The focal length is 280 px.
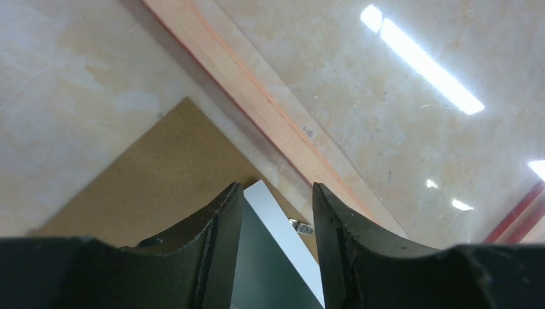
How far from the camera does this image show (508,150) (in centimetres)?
25.7

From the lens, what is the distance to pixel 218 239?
0.287 feet

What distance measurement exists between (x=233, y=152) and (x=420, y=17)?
172mm

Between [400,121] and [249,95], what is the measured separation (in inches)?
4.81

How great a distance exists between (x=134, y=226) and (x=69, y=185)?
4.4cm

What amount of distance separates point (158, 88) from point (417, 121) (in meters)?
0.193

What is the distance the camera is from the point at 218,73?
173 mm

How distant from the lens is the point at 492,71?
23.4 cm

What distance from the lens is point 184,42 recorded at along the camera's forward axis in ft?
0.540

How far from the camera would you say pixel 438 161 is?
236 mm

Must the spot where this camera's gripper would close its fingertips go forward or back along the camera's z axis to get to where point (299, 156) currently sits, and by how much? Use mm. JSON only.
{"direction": "forward", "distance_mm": 50}

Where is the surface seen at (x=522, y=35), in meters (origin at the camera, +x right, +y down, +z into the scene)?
(0.211, -0.102, 0.236)

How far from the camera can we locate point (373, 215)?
0.226 m

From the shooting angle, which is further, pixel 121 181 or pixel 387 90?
pixel 387 90

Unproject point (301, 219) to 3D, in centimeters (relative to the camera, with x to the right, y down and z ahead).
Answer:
(1.9, 4.9, 21.0)

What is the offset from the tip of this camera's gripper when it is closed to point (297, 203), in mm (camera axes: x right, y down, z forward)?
(15, 17, 57)

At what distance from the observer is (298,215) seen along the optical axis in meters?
0.209

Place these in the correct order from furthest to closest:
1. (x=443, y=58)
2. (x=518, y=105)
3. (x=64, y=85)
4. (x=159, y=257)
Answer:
(x=518, y=105) → (x=443, y=58) → (x=64, y=85) → (x=159, y=257)

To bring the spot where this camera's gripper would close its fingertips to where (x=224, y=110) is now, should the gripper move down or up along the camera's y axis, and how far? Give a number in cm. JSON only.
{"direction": "up", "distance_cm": 4.8}

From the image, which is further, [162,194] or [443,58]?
[443,58]

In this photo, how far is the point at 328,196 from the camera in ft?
0.393

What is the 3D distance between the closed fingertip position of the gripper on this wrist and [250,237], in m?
0.066

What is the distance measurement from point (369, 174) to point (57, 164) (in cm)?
21.0

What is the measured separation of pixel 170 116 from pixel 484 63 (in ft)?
0.830

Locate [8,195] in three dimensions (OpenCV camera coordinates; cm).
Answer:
(-15.3, 2.3, 15.6)

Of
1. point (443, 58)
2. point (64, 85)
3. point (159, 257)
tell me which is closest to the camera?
point (159, 257)

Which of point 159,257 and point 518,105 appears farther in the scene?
point 518,105
